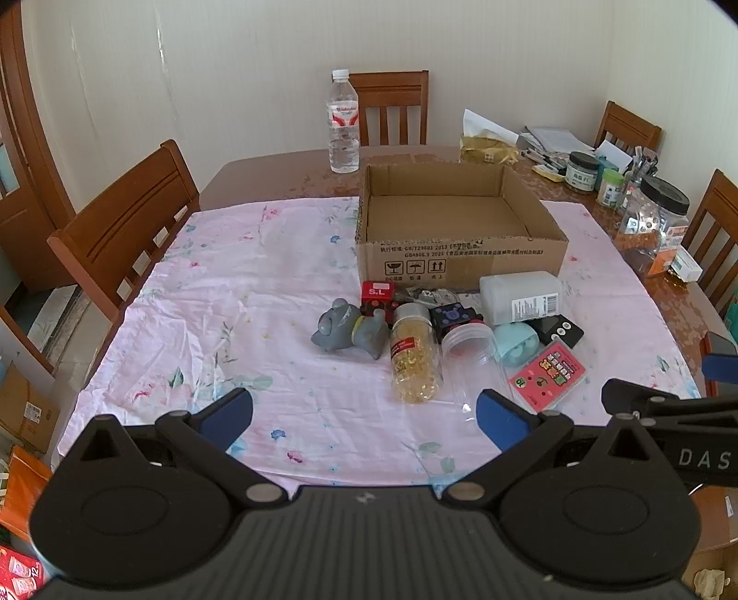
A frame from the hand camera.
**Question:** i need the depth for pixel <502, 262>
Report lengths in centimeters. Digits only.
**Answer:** 36.8

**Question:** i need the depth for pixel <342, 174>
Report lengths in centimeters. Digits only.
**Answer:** 67.3

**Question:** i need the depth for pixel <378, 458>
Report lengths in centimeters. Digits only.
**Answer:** 27.1

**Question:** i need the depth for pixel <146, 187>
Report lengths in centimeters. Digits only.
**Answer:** 56.8

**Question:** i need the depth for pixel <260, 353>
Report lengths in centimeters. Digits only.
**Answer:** 35.5

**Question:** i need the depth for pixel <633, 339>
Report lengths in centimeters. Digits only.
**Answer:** 33.2

